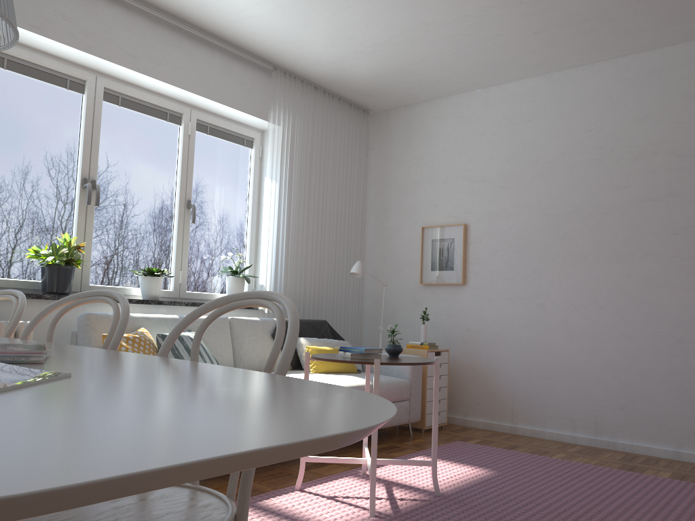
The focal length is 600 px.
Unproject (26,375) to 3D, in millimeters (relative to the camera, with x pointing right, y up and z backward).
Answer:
(-409, -133, -767)

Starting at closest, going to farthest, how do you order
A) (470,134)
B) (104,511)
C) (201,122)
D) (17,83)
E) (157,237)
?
(104,511) < (17,83) < (157,237) < (201,122) < (470,134)

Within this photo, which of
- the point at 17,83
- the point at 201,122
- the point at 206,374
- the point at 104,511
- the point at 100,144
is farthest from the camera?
the point at 201,122

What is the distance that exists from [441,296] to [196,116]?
2.55 m

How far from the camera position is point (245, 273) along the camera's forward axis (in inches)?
199

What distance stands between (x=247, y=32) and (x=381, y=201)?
210 centimetres

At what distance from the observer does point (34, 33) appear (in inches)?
138

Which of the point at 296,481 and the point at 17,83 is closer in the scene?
the point at 296,481

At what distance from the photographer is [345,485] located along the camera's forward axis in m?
3.08

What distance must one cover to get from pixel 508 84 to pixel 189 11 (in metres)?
2.64

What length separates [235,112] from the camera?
4.75m

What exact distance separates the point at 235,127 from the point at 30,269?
1998mm

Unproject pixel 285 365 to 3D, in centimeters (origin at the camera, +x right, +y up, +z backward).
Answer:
(-11, -17, -109)

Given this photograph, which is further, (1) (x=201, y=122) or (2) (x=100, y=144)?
(1) (x=201, y=122)

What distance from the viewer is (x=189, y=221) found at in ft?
15.0

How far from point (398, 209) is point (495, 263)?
113 cm

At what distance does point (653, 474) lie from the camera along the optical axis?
363cm

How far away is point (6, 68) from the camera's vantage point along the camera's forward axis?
3606mm

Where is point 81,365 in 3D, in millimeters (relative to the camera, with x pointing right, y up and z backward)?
(-433, -155, -980)

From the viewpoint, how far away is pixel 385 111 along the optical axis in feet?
19.4

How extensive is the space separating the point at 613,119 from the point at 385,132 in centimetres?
213

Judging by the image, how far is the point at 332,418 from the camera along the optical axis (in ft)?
1.87

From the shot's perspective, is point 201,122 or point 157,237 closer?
point 157,237
